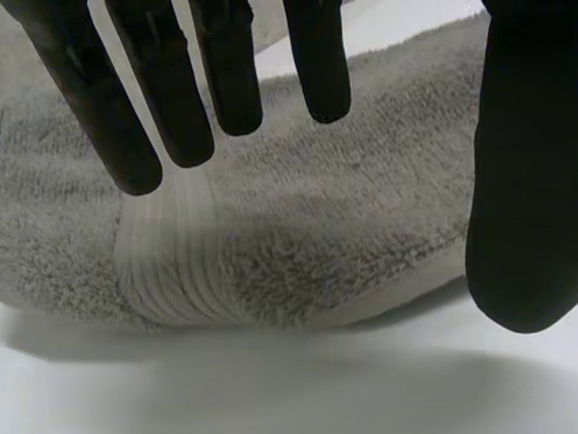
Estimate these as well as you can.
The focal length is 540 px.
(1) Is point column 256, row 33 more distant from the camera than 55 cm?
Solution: yes
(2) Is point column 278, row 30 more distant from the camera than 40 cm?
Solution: yes
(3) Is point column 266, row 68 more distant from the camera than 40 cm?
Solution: yes
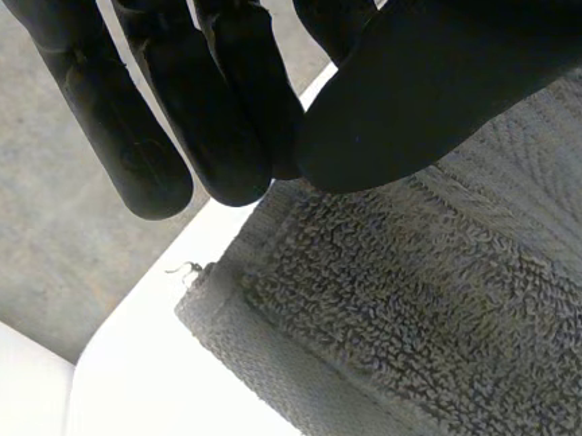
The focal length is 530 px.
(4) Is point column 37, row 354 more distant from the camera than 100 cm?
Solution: no
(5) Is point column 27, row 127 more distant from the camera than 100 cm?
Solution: no
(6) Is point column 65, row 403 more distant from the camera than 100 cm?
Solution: no
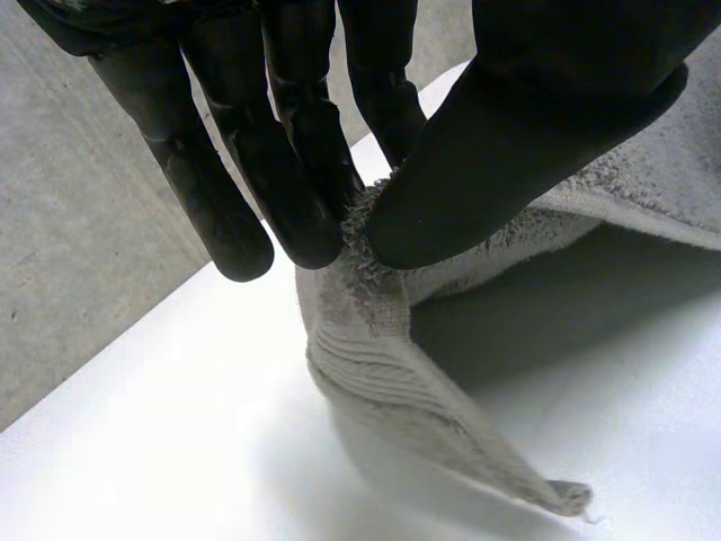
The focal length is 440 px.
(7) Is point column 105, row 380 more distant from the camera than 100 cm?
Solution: no
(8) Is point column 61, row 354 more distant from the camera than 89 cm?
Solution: no
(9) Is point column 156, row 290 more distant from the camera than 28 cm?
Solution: yes
